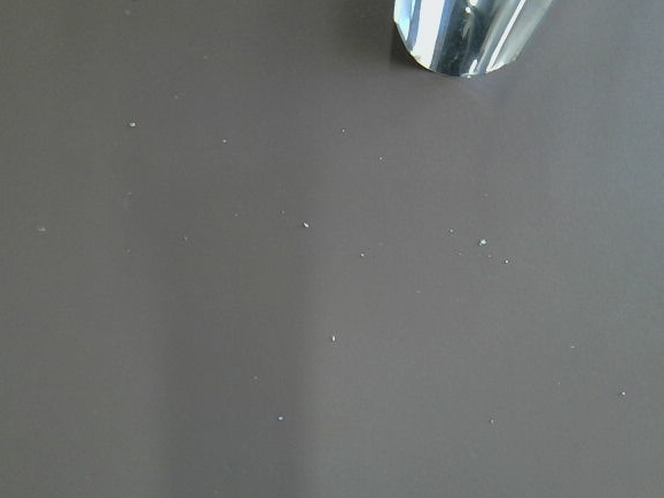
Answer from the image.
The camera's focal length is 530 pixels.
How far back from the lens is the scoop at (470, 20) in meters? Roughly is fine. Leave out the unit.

0.28

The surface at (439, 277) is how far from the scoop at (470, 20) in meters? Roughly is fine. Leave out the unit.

0.14

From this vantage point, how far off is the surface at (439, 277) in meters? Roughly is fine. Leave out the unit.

0.31

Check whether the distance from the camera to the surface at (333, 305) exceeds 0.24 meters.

Yes

